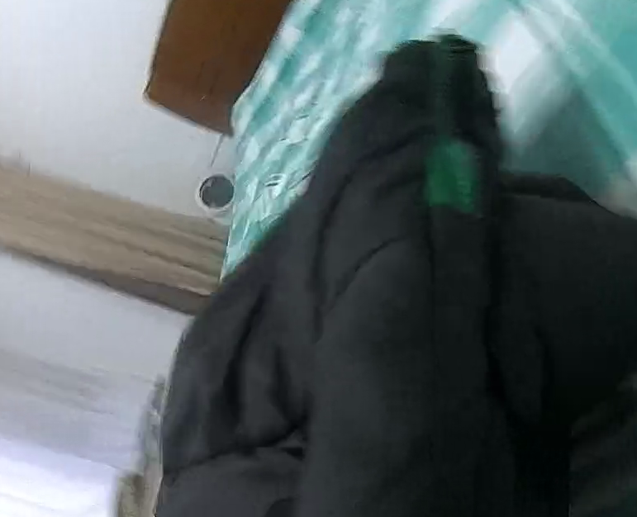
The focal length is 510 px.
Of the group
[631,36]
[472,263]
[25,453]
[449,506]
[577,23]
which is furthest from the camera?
[25,453]

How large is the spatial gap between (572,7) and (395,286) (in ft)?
0.686

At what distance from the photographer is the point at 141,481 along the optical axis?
2.113 meters

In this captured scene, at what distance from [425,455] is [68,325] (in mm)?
2911

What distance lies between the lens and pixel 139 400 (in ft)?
9.157

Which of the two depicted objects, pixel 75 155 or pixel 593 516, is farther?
pixel 75 155

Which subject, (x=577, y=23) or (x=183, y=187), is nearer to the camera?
(x=577, y=23)

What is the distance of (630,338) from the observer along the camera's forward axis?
10.3 centimetres

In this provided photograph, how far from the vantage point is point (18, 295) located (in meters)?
2.469

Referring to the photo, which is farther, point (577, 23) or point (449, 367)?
point (577, 23)

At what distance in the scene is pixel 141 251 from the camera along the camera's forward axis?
2.488 meters

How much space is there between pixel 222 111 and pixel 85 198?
1.026 m

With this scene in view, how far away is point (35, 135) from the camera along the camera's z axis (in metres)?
2.329

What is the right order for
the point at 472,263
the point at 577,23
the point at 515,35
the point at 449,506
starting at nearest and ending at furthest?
1. the point at 449,506
2. the point at 472,263
3. the point at 577,23
4. the point at 515,35

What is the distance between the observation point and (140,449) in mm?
2356

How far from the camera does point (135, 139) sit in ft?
7.659

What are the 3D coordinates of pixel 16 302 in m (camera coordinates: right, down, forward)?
(-1.716, 0.187, 2.498)

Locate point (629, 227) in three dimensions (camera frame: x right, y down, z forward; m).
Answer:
(0.077, -0.010, 0.110)

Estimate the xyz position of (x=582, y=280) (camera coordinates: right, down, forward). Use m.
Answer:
(0.059, 0.004, 0.104)

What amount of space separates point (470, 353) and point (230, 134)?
7.049 ft

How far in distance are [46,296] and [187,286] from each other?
2.707 ft

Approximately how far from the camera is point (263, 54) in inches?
71.10

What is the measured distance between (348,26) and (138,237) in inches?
71.41
